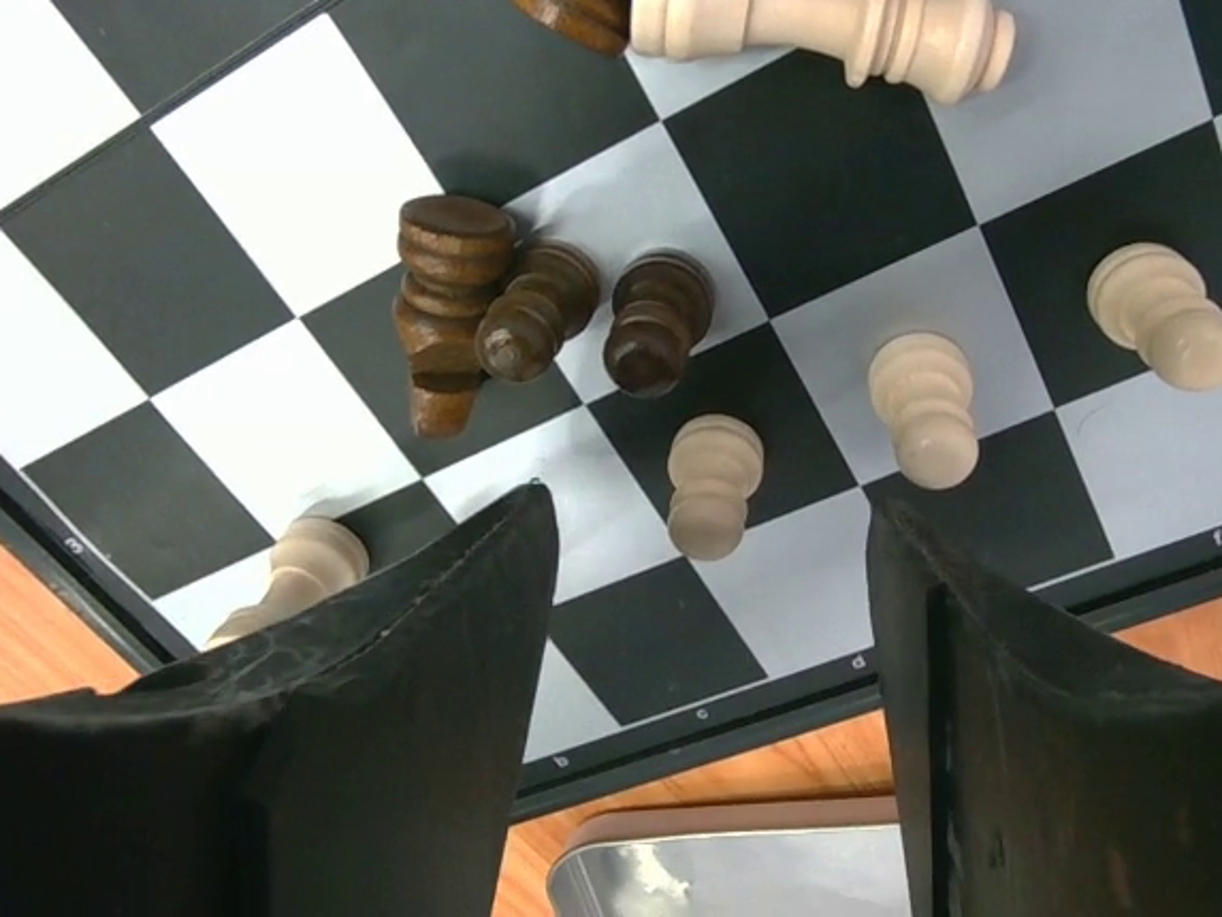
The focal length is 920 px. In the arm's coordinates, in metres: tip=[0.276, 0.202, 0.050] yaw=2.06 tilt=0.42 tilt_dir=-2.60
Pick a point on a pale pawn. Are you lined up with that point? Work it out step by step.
Pale pawn: pixel (713, 485)
Spot straight below the gripper: (707, 510)
Gap right in the image: about 0.002 m
Gap up in the image: about 0.008 m
Image right, in the arm's axes = (cos(yaw), sin(yaw)) = (cos(2.06), sin(2.06)) = (-0.470, 0.883)
Image up, in the arm's axes = (-sin(yaw), cos(yaw)) = (-0.883, -0.470)
Move = gap right * image right + gap up * image up = 0.002 * (-0.470, 0.883) + 0.008 * (-0.883, -0.470) = (-0.008, -0.002) m
Goal = tip + move = (0.276, 0.202) + (-0.008, -0.002) = (0.268, 0.200) m
Distance to move = sqrt((-0.008)^2 + (-0.002)^2) = 0.008 m
Lined up (within 0.02 m)? 0.008 < 0.02, so yes
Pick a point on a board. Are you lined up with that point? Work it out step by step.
Board: pixel (875, 173)
Spot straight below the gripper: (707, 510)
Gap right in the image: about 0.025 m
Gap up in the image: about 0.052 m
Image right, in the arm's axes = (cos(yaw), sin(yaw)) = (cos(2.06), sin(2.06)) = (-0.470, 0.883)
Image up, in the arm's axes = (-sin(yaw), cos(yaw)) = (-0.883, -0.470)
Move = gap right * image right + gap up * image up = 0.025 * (-0.470, 0.883) + 0.052 * (-0.883, -0.470) = (-0.058, -0.002) m
Goal = tip + move = (0.276, 0.202) + (-0.058, -0.002) = (0.218, 0.200) m
Distance to move = sqrt((-0.058)^2 + (-0.002)^2) = 0.058 m
Lined up (within 0.02 m)? 0.058 >= 0.02, so no
